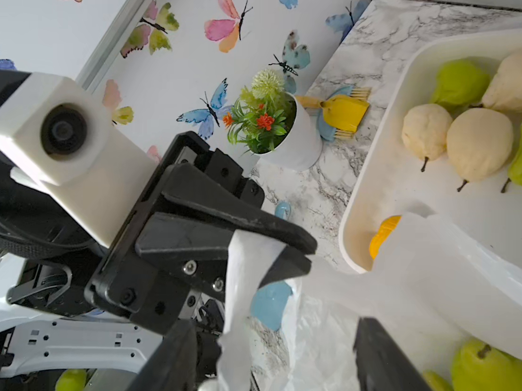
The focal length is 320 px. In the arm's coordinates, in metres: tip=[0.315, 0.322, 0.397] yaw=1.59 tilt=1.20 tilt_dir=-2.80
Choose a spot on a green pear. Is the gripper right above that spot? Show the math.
Green pear: pixel (495, 383)
Going straight down, the gripper lands at: (478, 385)
Gap right in the picture: about 0.014 m
Gap up in the picture: about 0.001 m
Picture right, in the arm's axes = (cos(yaw), sin(yaw)) = (cos(1.59), sin(1.59)) = (-0.019, 1.000)
Picture up, in the arm's axes = (-sin(yaw), cos(yaw)) = (-1.000, -0.019)
Move = gap right * picture right + gap up * picture up = 0.014 * (-0.019, 1.000) + 0.001 * (-1.000, -0.019) = (-0.001, 0.014) m
Goal = tip + move = (0.315, 0.322) + (-0.001, 0.014) = (0.314, 0.336) m
Distance to move = sqrt((-0.001)^2 + 0.014^2) = 0.014 m
Lined up (within 0.02 m)? 0.014 < 0.02, so yes
